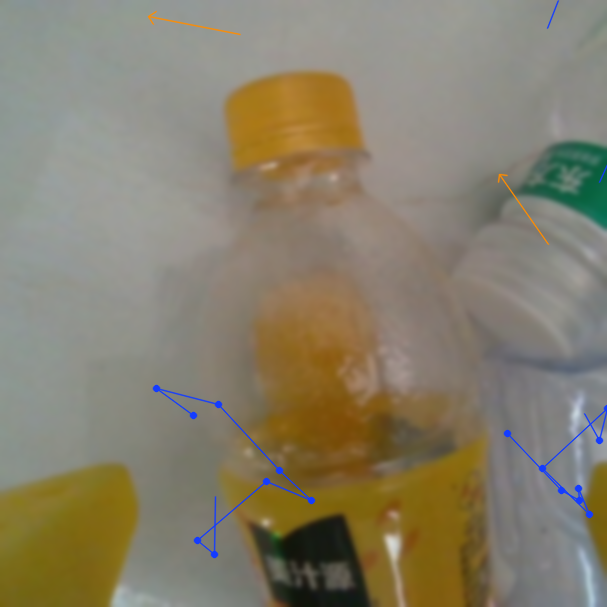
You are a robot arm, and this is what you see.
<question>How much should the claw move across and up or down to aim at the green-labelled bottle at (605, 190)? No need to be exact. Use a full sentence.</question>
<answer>Along its own axes, the gripper should go toward the green-labelled bottle at (605, 190) by 6 cm to the right and 4 cm up.</answer>
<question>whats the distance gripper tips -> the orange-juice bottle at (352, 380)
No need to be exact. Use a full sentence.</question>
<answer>The distance separating the orange-juice bottle at (352, 380) from the fingertips is 2 cm.</answer>
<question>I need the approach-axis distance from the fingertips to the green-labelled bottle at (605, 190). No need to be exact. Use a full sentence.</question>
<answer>Along the tool axis, the green-labelled bottle at (605, 190) sits beyond the tool tip by 5 cm.</answer>
